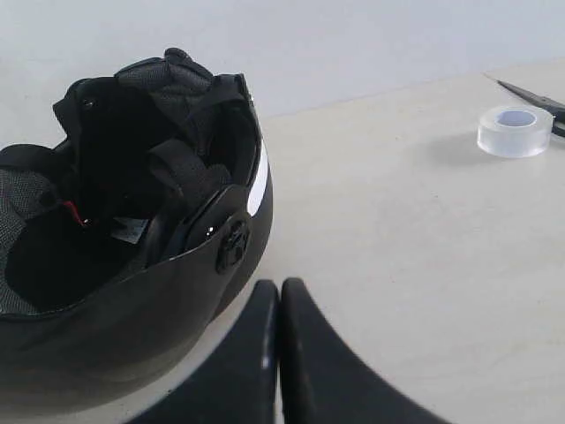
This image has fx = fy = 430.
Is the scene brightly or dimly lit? Brightly lit
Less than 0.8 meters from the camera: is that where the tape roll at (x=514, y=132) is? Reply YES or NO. YES
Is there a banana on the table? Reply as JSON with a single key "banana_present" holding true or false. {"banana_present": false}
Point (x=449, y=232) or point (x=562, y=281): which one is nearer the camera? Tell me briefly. It's point (x=562, y=281).
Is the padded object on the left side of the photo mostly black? Yes, mostly black
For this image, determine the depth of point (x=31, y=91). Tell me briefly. That's 0.636 meters.
